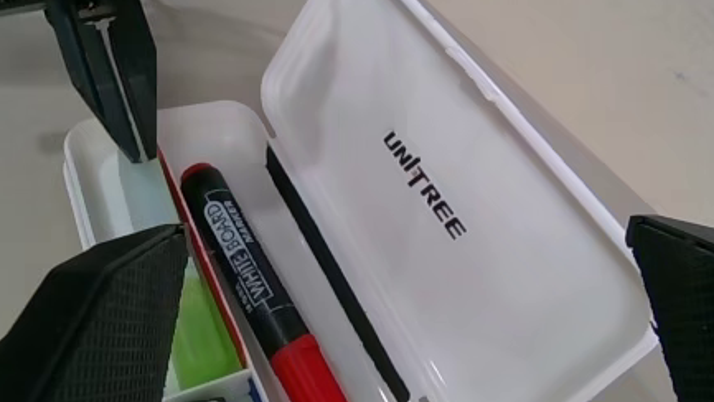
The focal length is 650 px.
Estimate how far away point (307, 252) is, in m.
0.264
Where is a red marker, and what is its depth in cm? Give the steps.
Pixel: (289, 345)
Edges: (244, 312), (286, 290)
Apparent size = √((286 − 244)² + (312 − 290)²) = 47 px
Physical size ≈ 1.7 cm
Depth = focal length × physical size / apparent size = 650 × 1.7 / 47 = 23.5 cm
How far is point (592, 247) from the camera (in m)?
0.181
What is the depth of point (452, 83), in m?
0.222
